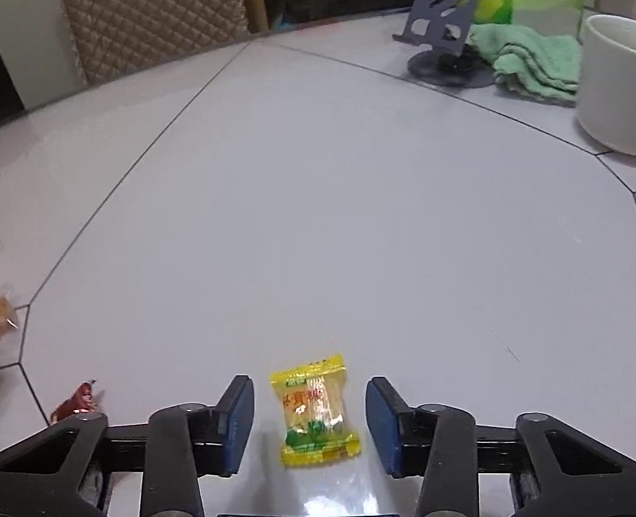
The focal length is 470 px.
- Estimate the camera's range to pixel (556, 305). Use mm. Digits only.
= 214
- How far is pixel (20, 56) from where the picture was taken? Use mm. Digits only.
= 1108
- At what distance from the camera does pixel (235, 415) appear? Use mm. Digits only.
= 106
- Is pixel (284, 113) or pixel (524, 188) the nearer one?
= pixel (524, 188)
